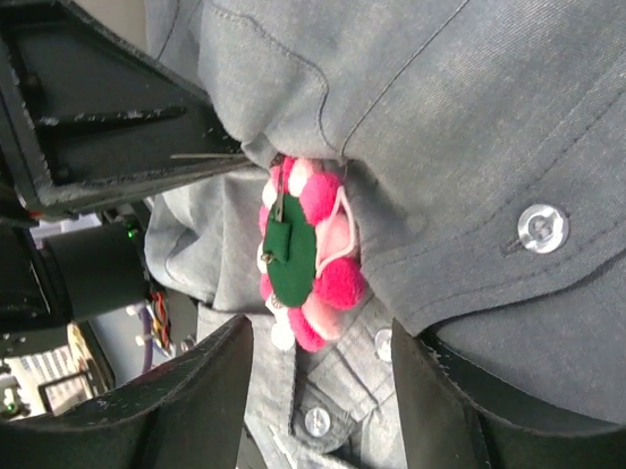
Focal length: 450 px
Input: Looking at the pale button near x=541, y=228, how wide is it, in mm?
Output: My estimate is 11mm.
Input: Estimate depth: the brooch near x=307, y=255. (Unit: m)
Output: Close to 0.142m.
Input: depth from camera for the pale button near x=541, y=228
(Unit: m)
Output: Depth: 0.102m.
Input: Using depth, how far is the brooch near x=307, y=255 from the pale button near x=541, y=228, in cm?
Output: Close to 6.9cm.
